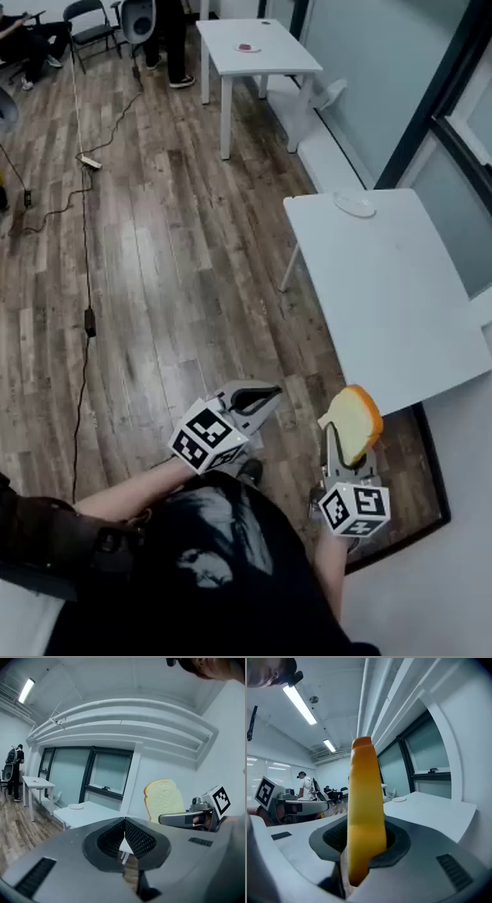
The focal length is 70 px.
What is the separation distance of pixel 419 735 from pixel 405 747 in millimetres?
378

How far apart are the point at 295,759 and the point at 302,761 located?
0.531 m

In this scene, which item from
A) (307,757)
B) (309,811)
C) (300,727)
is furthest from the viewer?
(307,757)

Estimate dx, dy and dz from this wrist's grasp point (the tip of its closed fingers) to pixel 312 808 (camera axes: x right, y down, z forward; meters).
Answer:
(-0.102, 0.010, 0.016)

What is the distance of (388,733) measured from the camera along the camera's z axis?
1.189 m

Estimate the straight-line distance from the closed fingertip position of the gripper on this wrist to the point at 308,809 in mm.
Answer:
107

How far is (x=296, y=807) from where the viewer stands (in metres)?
0.096

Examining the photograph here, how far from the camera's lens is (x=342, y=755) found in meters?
4.149

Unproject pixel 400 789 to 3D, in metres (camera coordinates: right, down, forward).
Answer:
(0.884, 0.252, 2.013)

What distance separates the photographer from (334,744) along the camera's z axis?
3416 mm

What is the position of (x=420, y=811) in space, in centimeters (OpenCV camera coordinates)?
(45.3, 26.5, 55.5)

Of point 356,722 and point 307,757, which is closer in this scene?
point 356,722

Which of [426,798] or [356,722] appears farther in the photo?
[356,722]

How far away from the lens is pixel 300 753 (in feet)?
8.058

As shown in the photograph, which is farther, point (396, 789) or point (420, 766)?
point (396, 789)

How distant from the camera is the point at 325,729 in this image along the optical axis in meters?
2.115

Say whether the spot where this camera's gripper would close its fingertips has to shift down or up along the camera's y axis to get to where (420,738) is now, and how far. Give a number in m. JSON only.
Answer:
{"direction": "up", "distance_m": 0.700}

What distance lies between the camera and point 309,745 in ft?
8.831

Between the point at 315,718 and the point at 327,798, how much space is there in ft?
14.469

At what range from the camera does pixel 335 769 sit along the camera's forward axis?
14.586 ft

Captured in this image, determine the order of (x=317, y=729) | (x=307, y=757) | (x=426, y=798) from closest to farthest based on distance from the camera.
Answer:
(x=426, y=798) < (x=317, y=729) < (x=307, y=757)

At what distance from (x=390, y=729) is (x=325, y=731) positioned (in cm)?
263.5

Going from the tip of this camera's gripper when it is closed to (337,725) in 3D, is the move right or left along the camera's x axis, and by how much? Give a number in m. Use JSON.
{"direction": "left", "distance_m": 1.146}

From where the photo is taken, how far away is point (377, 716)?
924 millimetres

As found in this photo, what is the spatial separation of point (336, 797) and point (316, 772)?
89.79 inches

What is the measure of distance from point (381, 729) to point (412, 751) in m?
0.772

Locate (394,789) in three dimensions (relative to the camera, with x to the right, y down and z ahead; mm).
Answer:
(802, 302, 2313)
